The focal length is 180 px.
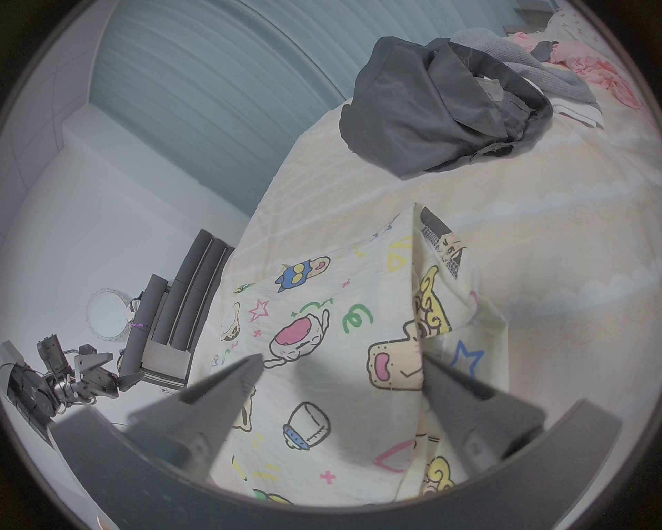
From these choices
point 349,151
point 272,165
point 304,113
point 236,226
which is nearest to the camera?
point 349,151

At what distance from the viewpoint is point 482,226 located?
0.360 feet

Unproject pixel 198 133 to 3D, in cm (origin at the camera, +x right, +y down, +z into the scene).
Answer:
(-119.5, -119.4, 113.6)

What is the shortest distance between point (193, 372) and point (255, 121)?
1649 mm

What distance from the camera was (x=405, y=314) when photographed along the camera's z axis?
0.262ft

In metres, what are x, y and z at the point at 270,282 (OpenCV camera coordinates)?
(-0.064, 0.018, 0.185)

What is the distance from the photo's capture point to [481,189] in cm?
12.0

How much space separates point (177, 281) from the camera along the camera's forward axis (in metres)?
1.33

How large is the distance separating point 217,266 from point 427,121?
79.94 inches

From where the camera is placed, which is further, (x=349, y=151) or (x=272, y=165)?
(x=272, y=165)

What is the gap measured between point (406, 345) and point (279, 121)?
1.63m

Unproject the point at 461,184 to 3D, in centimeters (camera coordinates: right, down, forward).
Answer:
(12.3, -7.6, 13.6)

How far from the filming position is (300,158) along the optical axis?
0.59 meters

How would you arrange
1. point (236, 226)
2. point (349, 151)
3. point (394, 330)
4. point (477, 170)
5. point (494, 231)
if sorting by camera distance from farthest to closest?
1. point (236, 226)
2. point (349, 151)
3. point (477, 170)
4. point (494, 231)
5. point (394, 330)

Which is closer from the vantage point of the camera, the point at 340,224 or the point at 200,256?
the point at 340,224

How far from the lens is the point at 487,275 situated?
0.314ft

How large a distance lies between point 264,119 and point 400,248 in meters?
1.63

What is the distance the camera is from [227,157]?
54.86 inches

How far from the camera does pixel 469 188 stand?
0.13m

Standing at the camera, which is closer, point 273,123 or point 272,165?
point 273,123

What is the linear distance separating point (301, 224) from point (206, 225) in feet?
6.25

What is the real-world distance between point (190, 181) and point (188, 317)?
55.95 inches

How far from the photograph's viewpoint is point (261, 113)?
1.07 meters
